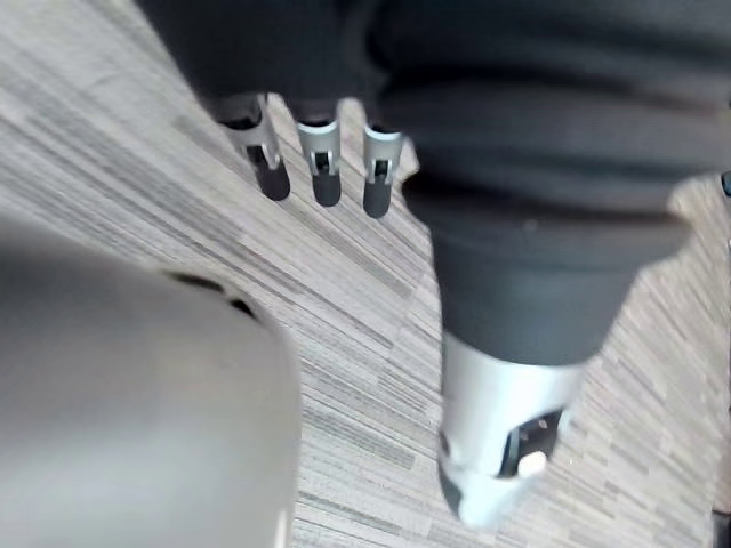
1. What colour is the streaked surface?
It is light grey with darker grey streaks.
2. Find the depth of the spot at (69,402). Answer in metres.
0.108
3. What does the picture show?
A blurry close-up of dark and silver gripper-like parts over a grey streaked surface, with a large smooth grey object at the left.
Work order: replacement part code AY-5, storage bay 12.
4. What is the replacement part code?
AY-5
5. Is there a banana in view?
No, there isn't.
